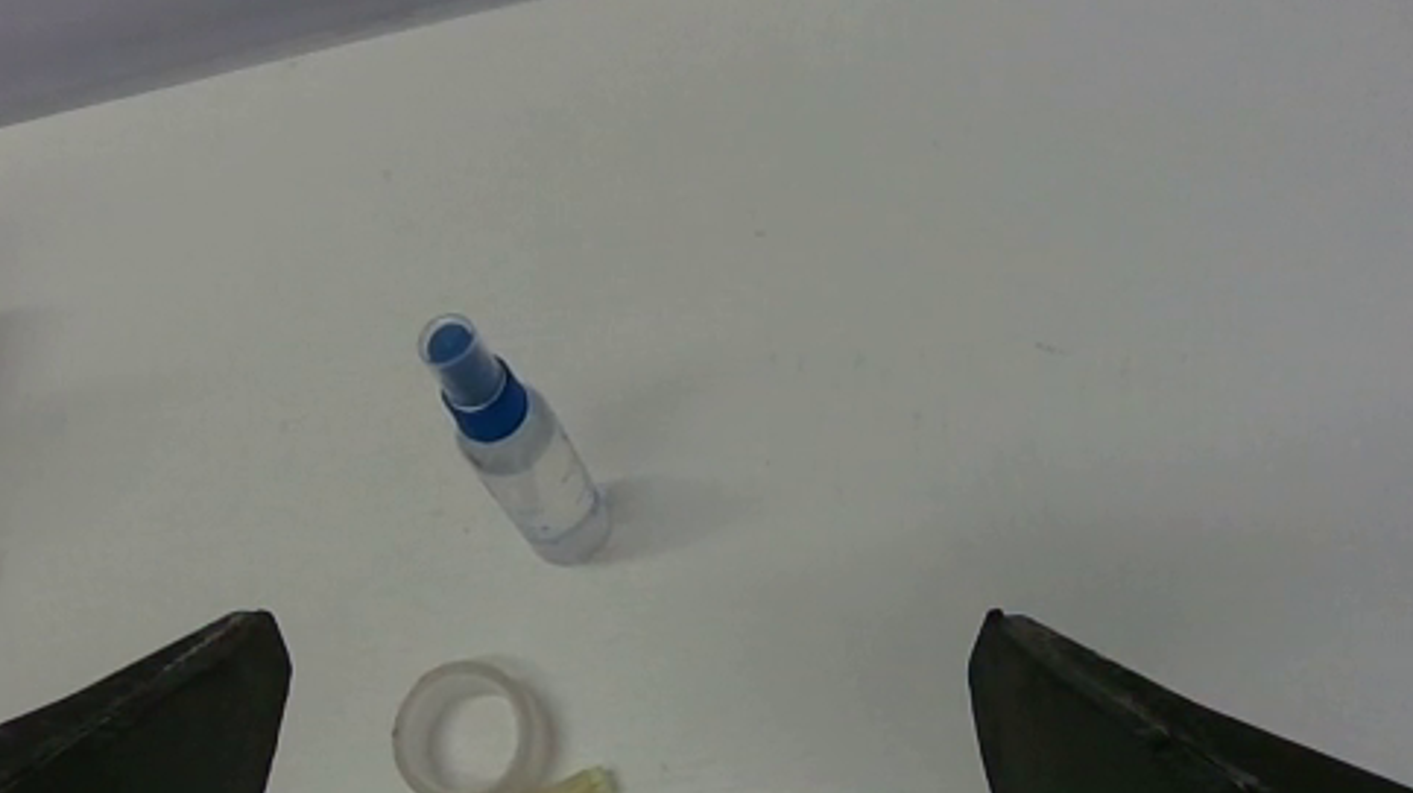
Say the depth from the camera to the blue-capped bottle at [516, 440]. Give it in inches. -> around 13.7 inches
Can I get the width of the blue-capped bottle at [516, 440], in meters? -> around 0.030 meters
